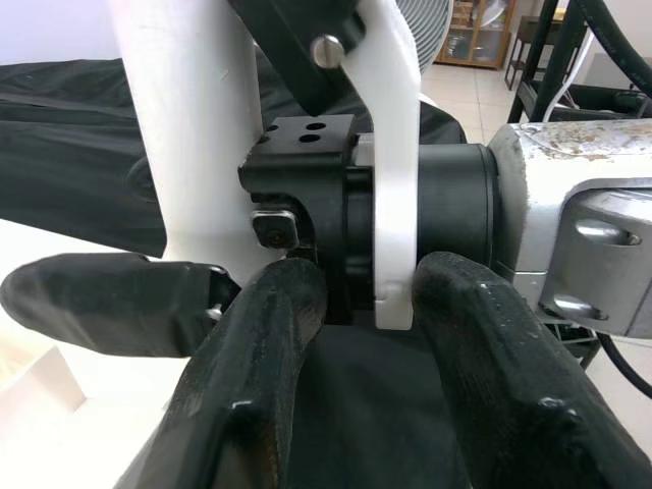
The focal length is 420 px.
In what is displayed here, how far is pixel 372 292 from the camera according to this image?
10.8cm

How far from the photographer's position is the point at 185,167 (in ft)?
0.362

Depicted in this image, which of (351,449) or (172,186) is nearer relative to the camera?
(172,186)

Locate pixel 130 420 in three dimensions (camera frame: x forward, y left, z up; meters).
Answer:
(0.213, 0.103, -0.088)

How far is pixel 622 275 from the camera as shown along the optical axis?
0.296 ft

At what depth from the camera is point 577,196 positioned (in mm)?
97

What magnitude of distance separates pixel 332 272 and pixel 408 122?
0.136 feet

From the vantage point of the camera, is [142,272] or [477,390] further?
[142,272]

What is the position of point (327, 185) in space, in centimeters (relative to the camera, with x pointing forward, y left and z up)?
(10.2, 0.1, 1.5)

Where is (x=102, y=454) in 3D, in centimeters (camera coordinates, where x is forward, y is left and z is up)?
(19.7, 10.9, -9.8)

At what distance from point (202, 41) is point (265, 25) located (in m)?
0.022

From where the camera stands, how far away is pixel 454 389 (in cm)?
7.3

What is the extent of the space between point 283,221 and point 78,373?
186mm

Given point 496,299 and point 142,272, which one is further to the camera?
point 142,272

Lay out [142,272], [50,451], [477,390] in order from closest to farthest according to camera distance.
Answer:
[477,390]
[142,272]
[50,451]

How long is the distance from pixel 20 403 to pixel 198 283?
0.562ft

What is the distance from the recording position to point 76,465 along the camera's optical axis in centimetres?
19.3

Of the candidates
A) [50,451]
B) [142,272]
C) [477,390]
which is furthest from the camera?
[50,451]

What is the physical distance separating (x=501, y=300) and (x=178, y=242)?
9.1cm

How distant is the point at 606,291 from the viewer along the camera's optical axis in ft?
0.307

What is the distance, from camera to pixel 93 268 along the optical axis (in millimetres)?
101

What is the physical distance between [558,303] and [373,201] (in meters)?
0.052

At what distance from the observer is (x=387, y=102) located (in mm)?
87
